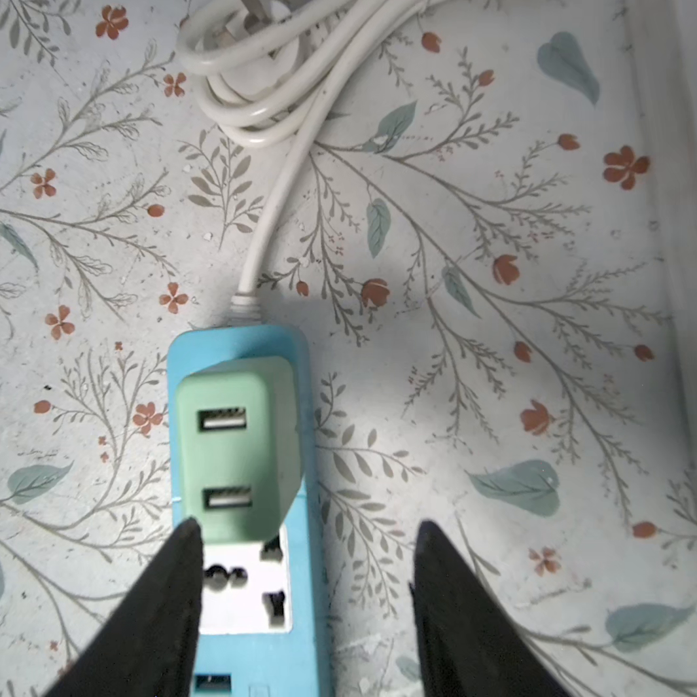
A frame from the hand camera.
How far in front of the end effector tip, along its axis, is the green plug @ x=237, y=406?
0.026 m.
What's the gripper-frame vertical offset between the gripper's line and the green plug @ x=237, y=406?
Up: 0.014 m.
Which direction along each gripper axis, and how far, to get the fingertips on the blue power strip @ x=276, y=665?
Left: 0.009 m; down: 0.083 m; forward: 0.018 m.
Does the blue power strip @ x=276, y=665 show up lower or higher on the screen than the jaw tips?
Lower.
